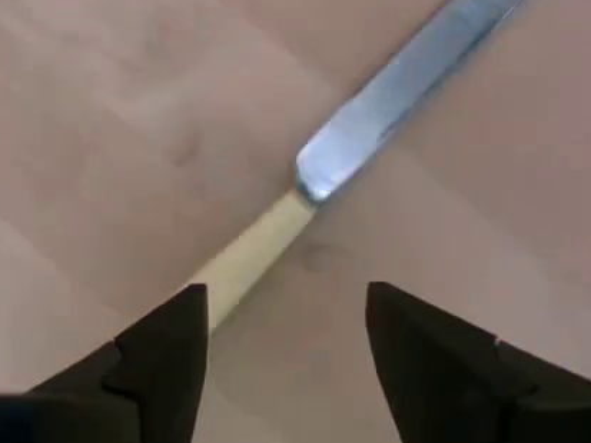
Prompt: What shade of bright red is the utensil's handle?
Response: The handle isn't red; it is a pale cream or yellowish colour.

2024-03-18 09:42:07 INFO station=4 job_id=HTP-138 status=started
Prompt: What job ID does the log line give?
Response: HTP-138

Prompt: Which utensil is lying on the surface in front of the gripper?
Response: a knife

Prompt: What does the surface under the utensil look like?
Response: a plain, brownish-pink flat surface

Prompt: Is distance camera to point 478,67 smaller than 300 mm?
Response: yes

